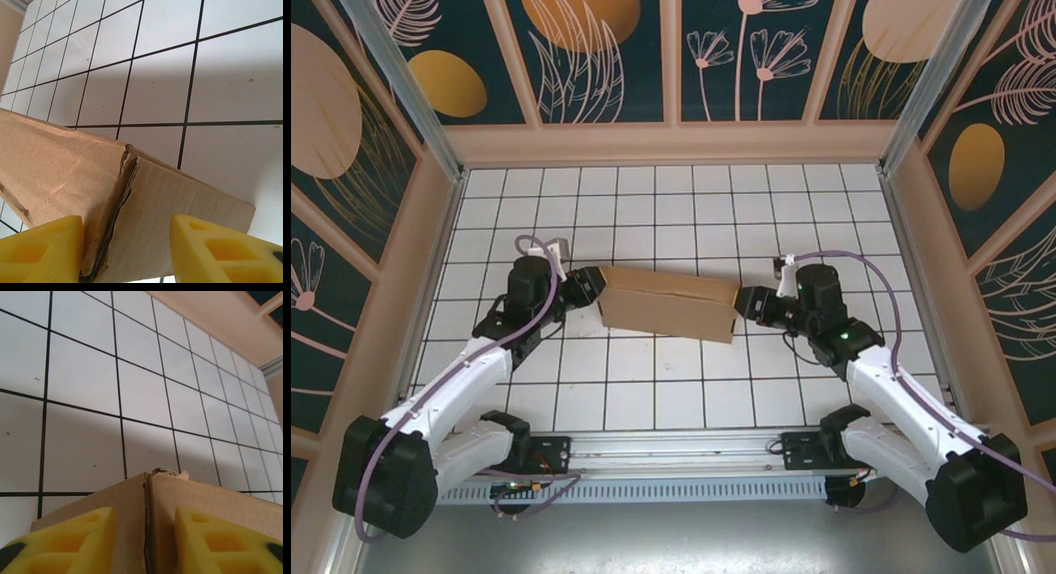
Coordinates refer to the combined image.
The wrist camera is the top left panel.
Tell me the along-axis distance from the gripper's tips to the box at 48,166.
=> 40 millimetres
Need to know: does aligning with the box at 48,166 require a leftward move of the jaws? True or false?
=> True
